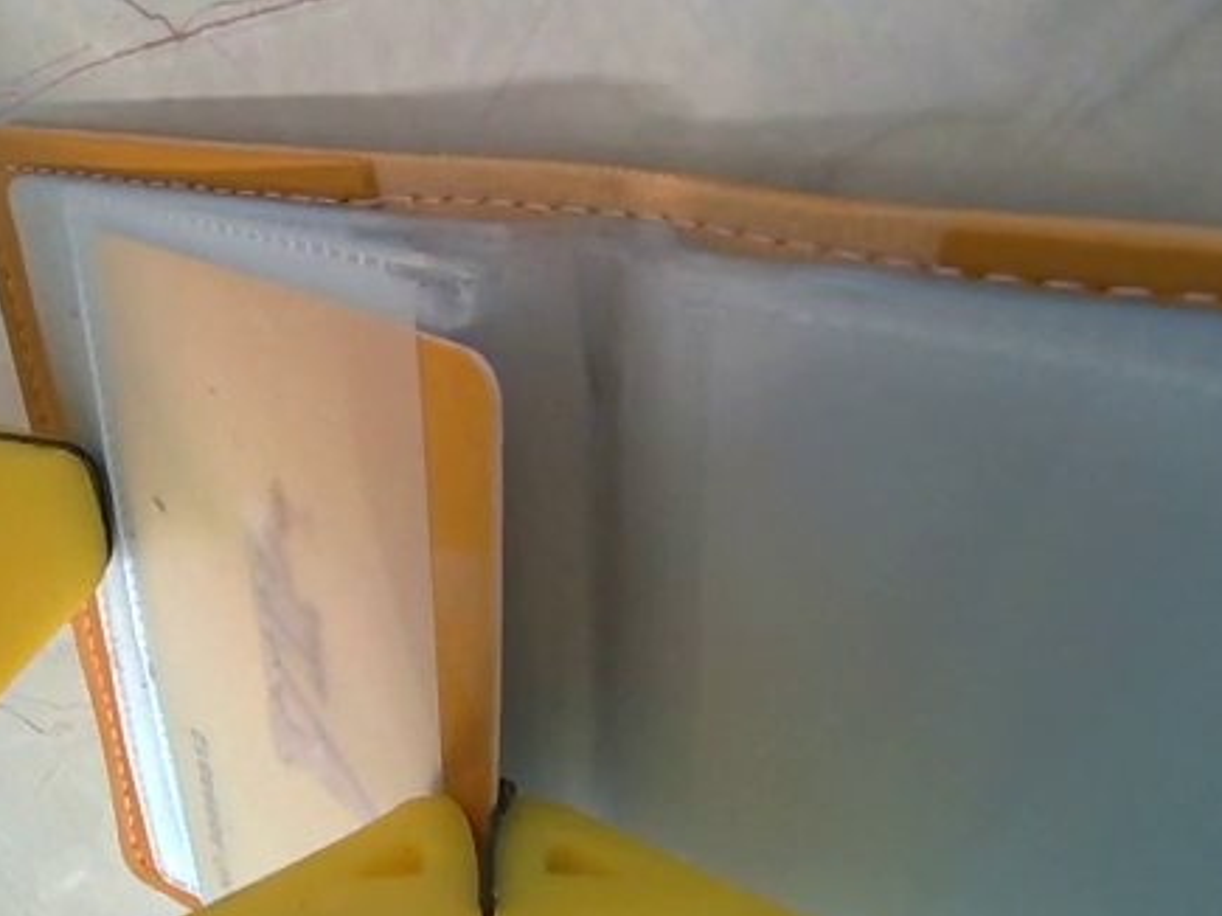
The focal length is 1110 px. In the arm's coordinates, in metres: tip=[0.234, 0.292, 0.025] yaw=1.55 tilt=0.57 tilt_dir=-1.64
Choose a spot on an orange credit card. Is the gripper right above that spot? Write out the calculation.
Orange credit card: at (462, 557)
Where the gripper would land: (560, 775)
Error right in the picture: about -0.005 m
Error up in the picture: about 0.026 m
Picture right, in the arm's axes = (cos(yaw), sin(yaw)) = (cos(1.55), sin(1.55)) = (0.021, 1.000)
Picture up, in the arm's axes = (-sin(yaw), cos(yaw)) = (-1.000, 0.021)
Move = error right * picture right + error up * picture up = -0.005 * (0.021, 1.000) + 0.026 * (-1.000, 0.021) = (-0.026, -0.004) m
Goal = tip + move = (0.234, 0.292) + (-0.026, -0.004) = (0.208, 0.288) m
Distance to move = sqrt((-0.026)^2 + (-0.004)^2) = 0.026 m
Lined up (within 0.02 m)? 0.026 >= 0.02, so no
